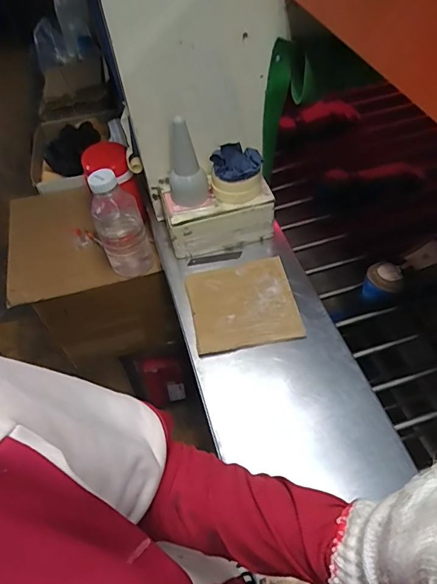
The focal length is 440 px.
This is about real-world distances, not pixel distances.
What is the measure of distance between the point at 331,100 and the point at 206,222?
23.67 inches

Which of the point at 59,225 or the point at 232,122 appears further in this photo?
the point at 59,225

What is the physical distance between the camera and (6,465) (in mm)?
174

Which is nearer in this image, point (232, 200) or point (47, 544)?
point (47, 544)

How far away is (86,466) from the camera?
0.25m

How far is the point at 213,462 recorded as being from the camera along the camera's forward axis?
0.36 metres

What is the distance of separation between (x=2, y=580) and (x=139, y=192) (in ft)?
2.76

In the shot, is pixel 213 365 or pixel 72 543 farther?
pixel 213 365

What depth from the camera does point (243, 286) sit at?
76.1 cm

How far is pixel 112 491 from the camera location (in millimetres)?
267

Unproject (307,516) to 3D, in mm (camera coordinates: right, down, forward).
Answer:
(61, 153, 297)

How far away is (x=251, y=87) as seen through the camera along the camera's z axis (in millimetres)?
754

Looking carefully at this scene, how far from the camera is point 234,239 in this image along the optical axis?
2.722 ft

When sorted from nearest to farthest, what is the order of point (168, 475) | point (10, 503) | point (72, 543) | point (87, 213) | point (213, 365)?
point (10, 503), point (72, 543), point (168, 475), point (213, 365), point (87, 213)

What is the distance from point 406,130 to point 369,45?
0.70m

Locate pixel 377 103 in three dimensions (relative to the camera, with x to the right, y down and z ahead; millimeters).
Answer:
(429, -508, 1179)

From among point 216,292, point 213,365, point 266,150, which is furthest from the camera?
point 266,150

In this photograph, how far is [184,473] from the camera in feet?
1.13

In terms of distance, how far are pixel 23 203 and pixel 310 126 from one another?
734 millimetres

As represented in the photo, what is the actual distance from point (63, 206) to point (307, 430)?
2.563 feet

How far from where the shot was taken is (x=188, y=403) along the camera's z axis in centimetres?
147.6

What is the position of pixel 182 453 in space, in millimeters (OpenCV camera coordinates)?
(-30, 135, 363)

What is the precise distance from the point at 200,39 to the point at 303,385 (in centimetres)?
55.0
